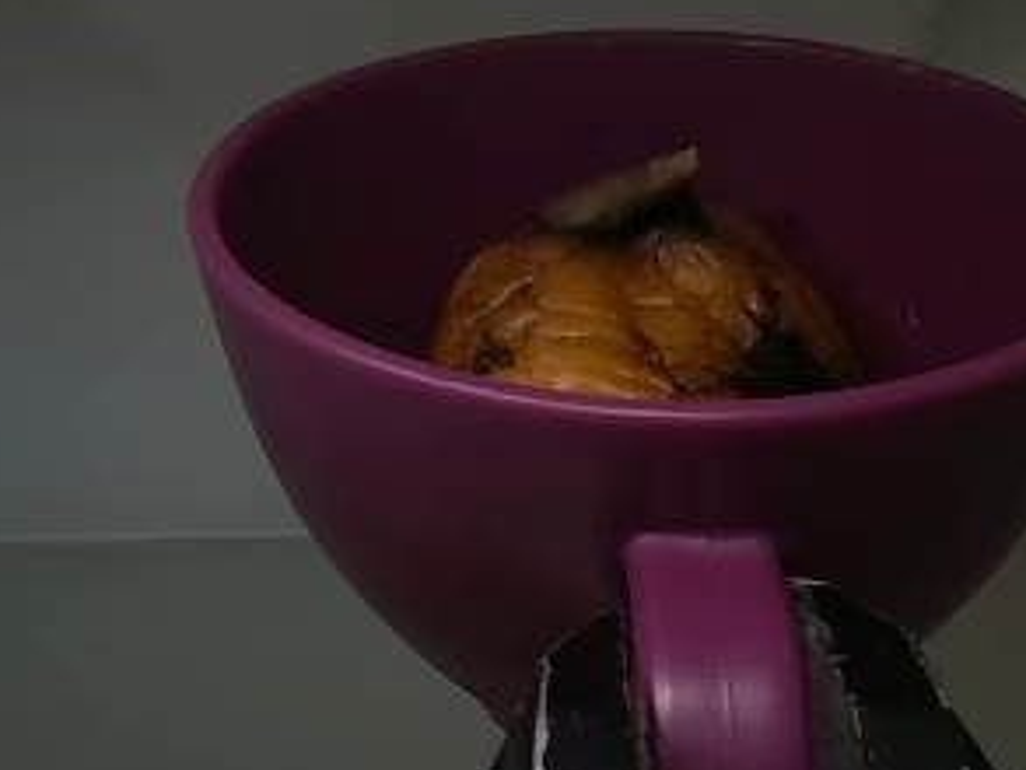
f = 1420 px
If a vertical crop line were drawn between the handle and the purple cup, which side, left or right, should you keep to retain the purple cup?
left
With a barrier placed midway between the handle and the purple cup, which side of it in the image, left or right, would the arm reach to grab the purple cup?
left
